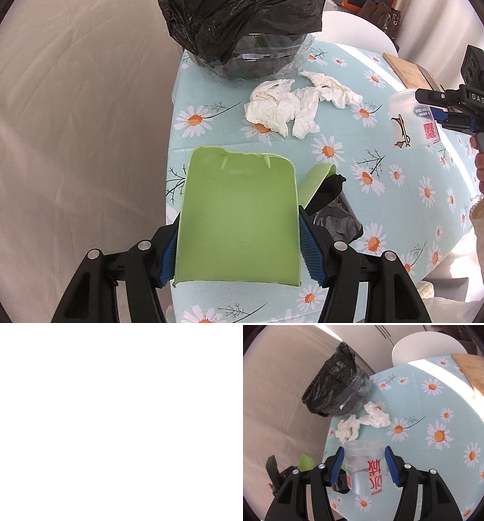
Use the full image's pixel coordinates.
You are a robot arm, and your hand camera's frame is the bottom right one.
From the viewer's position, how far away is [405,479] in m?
0.065

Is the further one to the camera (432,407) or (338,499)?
(338,499)

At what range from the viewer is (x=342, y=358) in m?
0.191

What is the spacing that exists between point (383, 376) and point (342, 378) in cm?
18.5

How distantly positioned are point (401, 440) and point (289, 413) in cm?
60.9

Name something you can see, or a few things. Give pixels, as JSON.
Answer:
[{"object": "clear cup", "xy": [365, 463]}]

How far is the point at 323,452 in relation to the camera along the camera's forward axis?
605mm

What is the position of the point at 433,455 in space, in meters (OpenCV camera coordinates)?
(0.145, 0.062, 0.143)

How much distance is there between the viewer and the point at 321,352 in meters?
0.603

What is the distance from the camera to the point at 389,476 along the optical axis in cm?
18.9

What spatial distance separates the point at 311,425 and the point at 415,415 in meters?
0.598

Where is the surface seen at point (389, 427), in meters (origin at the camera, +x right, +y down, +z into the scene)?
(0.069, 0.007, 0.237)

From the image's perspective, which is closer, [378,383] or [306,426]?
[378,383]

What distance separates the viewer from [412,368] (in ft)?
0.799

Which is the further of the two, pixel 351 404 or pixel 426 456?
pixel 351 404

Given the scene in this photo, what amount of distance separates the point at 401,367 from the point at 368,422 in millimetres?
243

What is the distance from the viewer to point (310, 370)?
55.1 cm

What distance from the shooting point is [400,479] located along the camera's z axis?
6.5cm
